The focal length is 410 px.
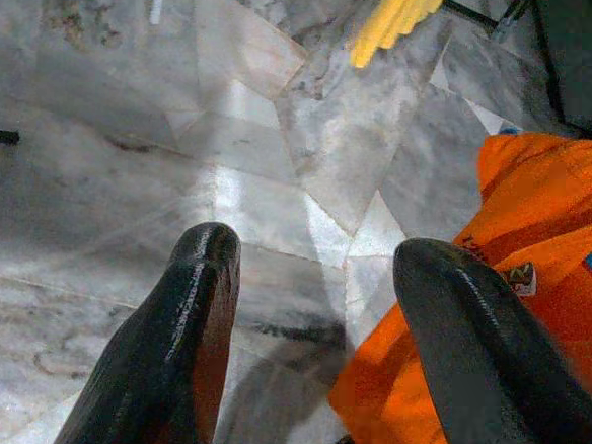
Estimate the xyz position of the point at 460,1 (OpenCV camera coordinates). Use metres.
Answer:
(0.495, -0.662, 1.240)

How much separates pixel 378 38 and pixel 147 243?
565 mm

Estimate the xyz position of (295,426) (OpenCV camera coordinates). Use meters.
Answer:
(-0.001, 0.345, 0.684)

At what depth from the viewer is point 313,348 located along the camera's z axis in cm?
75.1

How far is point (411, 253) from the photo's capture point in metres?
0.095

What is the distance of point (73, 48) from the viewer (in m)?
0.787

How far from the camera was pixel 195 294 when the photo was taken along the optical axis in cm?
6.6

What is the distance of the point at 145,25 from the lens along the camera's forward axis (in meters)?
0.862

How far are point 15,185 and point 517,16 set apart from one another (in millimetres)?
1311

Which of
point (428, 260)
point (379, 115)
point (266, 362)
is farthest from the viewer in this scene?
point (379, 115)

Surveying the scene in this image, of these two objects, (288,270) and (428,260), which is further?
(288,270)

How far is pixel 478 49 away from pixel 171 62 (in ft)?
2.910

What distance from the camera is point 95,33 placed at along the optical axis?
2.672 ft

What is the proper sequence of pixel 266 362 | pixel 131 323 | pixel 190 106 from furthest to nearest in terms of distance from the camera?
pixel 190 106
pixel 266 362
pixel 131 323

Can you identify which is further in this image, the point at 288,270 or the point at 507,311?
the point at 288,270

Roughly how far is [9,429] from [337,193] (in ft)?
2.229

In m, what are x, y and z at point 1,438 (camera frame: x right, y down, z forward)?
(-0.393, 0.289, 0.538)

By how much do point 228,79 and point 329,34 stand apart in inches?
11.96

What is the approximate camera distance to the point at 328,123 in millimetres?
940

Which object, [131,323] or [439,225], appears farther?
[439,225]

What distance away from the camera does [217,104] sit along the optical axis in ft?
2.822

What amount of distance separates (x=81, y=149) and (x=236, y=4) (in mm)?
509

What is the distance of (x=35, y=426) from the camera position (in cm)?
55.7
